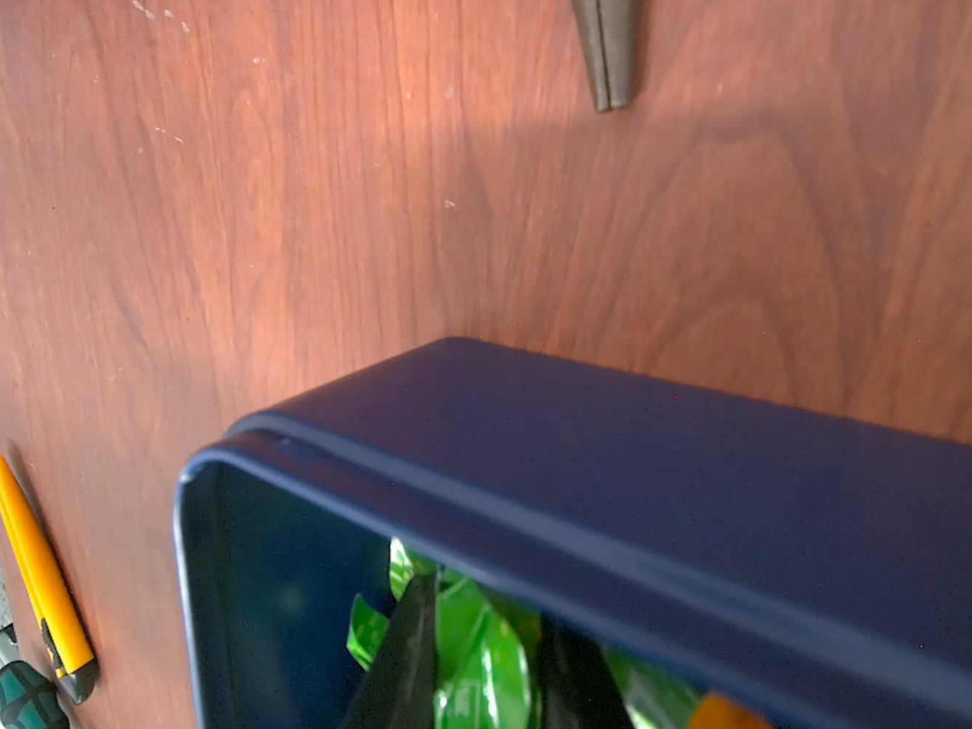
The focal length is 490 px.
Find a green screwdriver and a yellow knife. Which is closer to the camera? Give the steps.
Green screwdriver: pixel (38, 715), depth ≈ 35.6 cm
Yellow knife: pixel (38, 570), depth ≈ 30.0 cm
Depths: 30.0 < 35.6
Closer to the camera: yellow knife
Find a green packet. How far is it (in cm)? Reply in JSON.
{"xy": [488, 661], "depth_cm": 7.4}
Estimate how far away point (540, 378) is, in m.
0.094
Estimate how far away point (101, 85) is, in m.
0.180
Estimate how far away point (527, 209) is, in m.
0.102
